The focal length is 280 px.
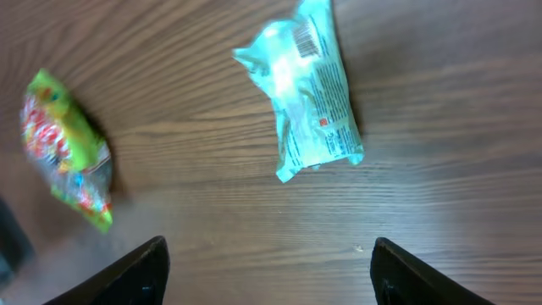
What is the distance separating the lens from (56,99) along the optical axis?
30.7cm

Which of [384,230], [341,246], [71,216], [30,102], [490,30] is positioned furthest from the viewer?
[71,216]

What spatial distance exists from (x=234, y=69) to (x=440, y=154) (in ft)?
0.603

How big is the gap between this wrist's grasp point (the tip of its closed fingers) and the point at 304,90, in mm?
129

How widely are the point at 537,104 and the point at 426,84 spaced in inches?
2.72

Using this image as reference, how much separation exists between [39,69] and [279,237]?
34.3 cm

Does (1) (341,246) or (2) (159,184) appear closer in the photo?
(1) (341,246)

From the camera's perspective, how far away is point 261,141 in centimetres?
26.2

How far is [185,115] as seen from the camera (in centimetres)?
27.9

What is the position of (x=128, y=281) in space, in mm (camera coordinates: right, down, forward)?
(-36, 33, 70)

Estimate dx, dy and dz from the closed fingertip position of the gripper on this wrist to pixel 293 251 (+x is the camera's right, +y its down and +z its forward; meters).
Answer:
(0.028, 0.076, 0.210)

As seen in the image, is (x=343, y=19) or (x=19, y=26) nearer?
(x=343, y=19)

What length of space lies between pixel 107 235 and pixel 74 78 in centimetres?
23.8

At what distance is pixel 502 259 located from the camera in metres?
0.231

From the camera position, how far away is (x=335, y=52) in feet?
0.623

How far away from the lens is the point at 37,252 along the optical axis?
0.521 metres

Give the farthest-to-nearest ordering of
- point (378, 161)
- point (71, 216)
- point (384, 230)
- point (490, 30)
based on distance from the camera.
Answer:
point (71, 216), point (384, 230), point (378, 161), point (490, 30)

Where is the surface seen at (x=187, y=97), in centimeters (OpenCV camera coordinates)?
(-8.0, -5.3, 27.0)

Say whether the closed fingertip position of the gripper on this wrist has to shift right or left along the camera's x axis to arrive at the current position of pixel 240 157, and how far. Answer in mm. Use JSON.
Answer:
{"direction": "left", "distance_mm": 27}

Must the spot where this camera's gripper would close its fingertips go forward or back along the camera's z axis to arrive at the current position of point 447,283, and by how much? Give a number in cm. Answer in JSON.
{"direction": "back", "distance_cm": 3.2}

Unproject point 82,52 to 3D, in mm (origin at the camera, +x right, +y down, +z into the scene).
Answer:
(-199, -105, 291)

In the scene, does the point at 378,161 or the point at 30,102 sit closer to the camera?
the point at 378,161

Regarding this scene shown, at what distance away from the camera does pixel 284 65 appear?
0.196 metres

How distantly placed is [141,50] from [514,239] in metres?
0.368

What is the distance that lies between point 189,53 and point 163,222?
223 millimetres

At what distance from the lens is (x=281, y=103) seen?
205 millimetres

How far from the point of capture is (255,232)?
1.025ft
